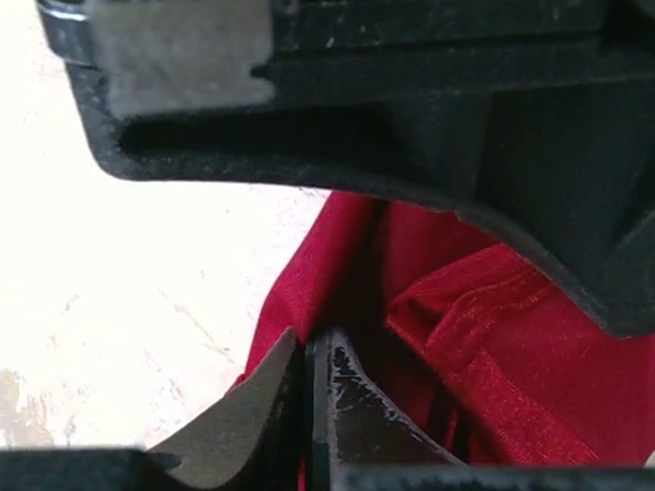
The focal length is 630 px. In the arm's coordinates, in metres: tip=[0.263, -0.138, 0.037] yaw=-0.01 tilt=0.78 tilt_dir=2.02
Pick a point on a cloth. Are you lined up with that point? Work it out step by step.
Cloth: pixel (532, 392)
Spot straight below the gripper: (358, 309)
Gap right in the image ~ 0.048 m
Gap up in the image ~ -0.009 m
Image right, in the arm's axes = (cos(yaw), sin(yaw)) = (cos(-0.01), sin(-0.01)) = (1.000, -0.010)
Image up, in the arm's axes = (-sin(yaw), cos(yaw)) = (0.010, 1.000)
Move = gap right * image right + gap up * image up = 0.048 * (1.000, -0.010) + (-0.009) * (0.010, 1.000) = (0.048, -0.009) m
Goal = tip + move = (0.263, -0.138) + (0.048, -0.009) = (0.311, -0.147) m
Length of the move = sqrt(0.048**2 + (-0.009)**2) = 0.049 m
Lined up (within 0.02 m)? 0.049 >= 0.02, so no
